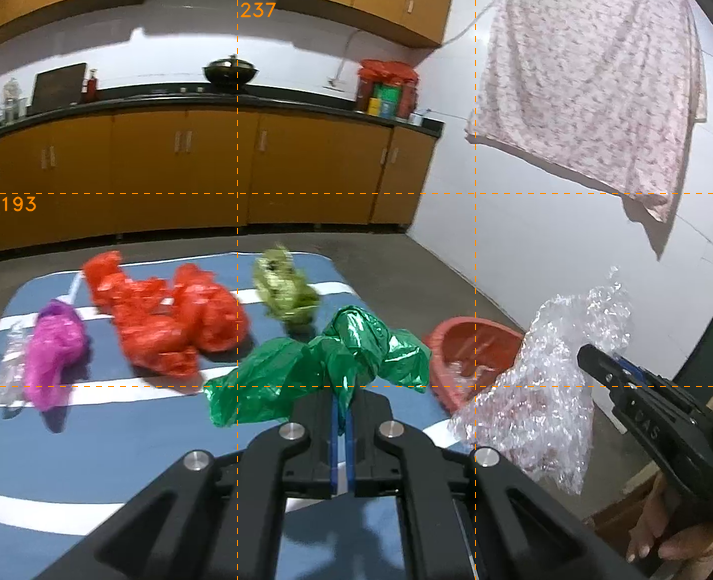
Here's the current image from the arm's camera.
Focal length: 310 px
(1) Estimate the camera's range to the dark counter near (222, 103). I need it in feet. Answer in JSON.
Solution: {"estimate_ft": 3.8}
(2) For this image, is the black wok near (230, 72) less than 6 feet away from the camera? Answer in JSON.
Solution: {"estimate": true}
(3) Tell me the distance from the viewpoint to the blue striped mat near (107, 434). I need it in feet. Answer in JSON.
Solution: {"estimate_ft": 0.6}
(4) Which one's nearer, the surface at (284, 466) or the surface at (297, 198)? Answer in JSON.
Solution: {"estimate": "surface at (284, 466)"}
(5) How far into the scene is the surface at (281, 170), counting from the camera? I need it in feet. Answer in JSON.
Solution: {"estimate_ft": 5.0}
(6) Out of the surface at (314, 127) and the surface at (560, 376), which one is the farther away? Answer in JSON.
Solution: {"estimate": "surface at (314, 127)"}
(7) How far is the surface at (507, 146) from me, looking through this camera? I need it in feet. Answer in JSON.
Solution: {"estimate_ft": 4.6}
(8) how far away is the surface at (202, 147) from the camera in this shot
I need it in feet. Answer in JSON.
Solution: {"estimate_ft": 4.1}
